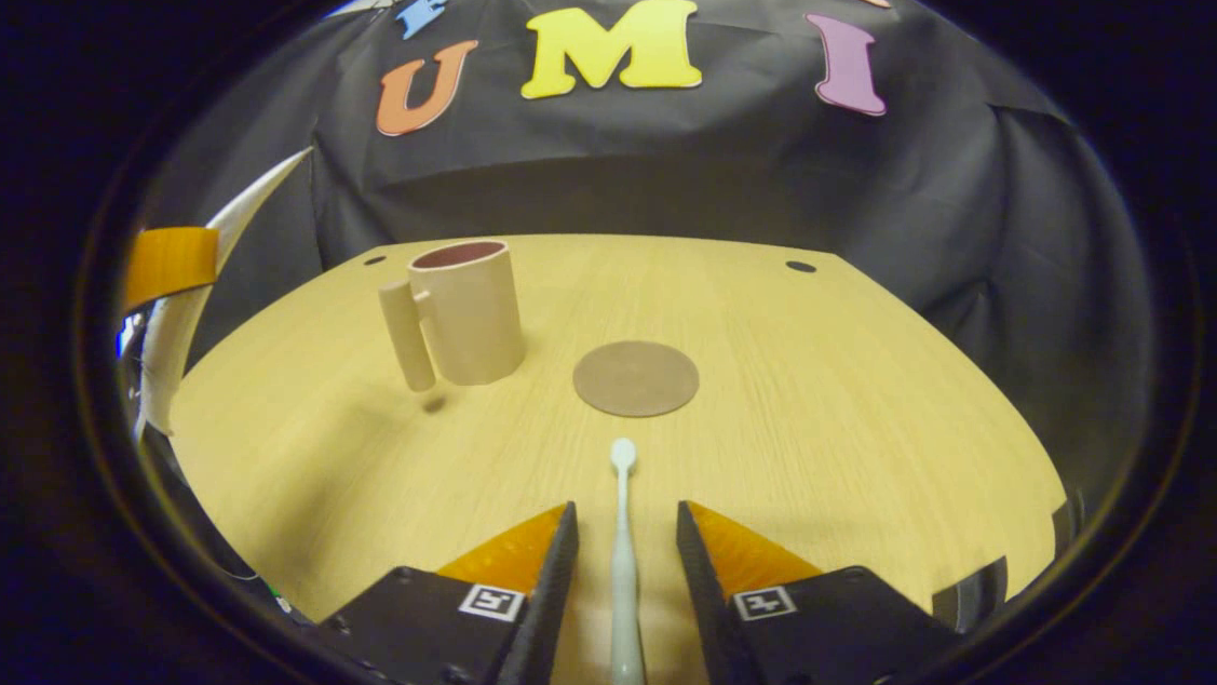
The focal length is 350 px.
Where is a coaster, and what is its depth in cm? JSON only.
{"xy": [635, 378], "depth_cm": 25.1}
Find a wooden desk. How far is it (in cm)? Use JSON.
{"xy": [857, 407], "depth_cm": 21.7}
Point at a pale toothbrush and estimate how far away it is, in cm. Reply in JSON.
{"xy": [624, 569], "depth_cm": 12.1}
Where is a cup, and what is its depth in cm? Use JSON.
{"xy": [464, 310], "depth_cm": 20.6}
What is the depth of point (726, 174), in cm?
53.6
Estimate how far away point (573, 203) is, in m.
0.624
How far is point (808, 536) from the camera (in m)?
0.134
